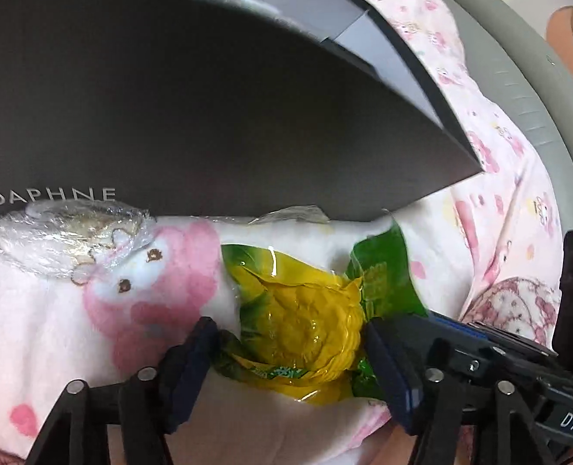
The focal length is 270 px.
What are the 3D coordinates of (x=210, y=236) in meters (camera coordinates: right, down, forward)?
(-0.039, 0.002, 0.131)

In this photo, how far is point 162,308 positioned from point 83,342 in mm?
41

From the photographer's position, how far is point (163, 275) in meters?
0.111

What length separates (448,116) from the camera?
0.165m

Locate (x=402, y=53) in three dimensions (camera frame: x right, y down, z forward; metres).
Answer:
(0.109, -0.174, 0.194)

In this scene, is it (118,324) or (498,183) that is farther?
(498,183)

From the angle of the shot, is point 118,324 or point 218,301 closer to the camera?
point 118,324

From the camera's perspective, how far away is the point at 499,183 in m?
0.310

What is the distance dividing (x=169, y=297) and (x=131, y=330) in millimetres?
24

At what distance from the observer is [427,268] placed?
18.4cm

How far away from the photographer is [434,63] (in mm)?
451

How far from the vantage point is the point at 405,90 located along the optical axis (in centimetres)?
19.8

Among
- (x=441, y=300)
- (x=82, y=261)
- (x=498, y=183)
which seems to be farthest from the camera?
(x=498, y=183)

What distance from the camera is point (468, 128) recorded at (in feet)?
1.138

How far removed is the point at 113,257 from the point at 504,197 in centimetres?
45.8

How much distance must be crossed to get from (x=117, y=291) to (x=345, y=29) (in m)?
0.345

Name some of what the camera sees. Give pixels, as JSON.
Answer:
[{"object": "packet", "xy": [303, 317]}]

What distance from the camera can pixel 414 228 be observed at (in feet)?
0.636
